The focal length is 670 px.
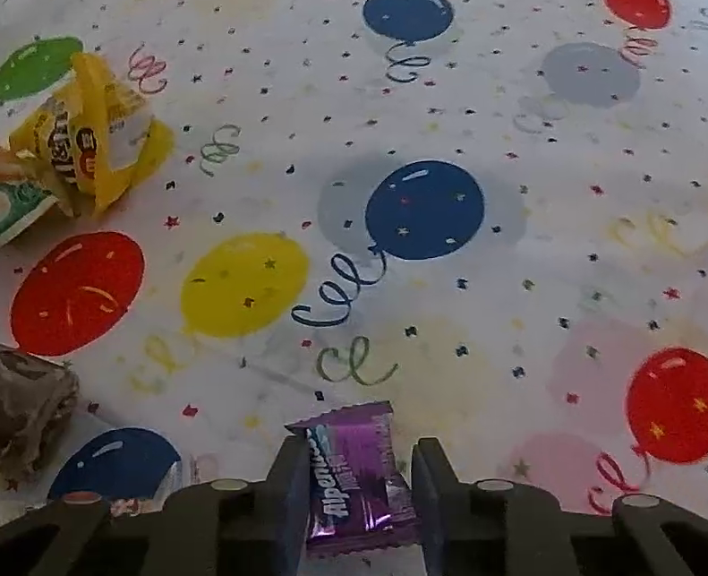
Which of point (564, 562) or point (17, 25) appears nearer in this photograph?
point (564, 562)

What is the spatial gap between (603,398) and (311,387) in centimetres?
8.6

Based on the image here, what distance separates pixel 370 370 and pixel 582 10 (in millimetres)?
232

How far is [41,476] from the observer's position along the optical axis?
171 millimetres

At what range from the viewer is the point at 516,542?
78 mm

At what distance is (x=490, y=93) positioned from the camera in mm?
267

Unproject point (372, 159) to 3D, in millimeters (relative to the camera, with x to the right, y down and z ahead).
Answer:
(7, -47, 244)

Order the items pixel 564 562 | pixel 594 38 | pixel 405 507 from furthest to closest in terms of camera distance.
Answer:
pixel 594 38 → pixel 405 507 → pixel 564 562

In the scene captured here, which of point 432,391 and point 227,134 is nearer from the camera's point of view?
point 432,391

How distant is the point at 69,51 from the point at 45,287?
0.144 metres

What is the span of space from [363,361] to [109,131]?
0.116m

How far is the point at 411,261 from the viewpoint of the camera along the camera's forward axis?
216mm

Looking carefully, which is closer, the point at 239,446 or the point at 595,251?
the point at 239,446

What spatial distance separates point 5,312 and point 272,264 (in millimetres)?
93

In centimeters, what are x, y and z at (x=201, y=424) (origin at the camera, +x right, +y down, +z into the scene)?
(-4.3, 3.8, 18.3)

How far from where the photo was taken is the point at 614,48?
290mm

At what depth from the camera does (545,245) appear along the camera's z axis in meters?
0.220

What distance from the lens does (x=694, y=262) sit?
0.709 feet

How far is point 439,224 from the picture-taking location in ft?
0.738

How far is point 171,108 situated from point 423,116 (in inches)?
4.05

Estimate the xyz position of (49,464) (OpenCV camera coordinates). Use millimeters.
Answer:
(-88, 50, 174)

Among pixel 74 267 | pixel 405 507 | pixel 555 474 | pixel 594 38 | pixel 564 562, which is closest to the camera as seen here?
pixel 564 562

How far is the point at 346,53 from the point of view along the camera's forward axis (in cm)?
28.3
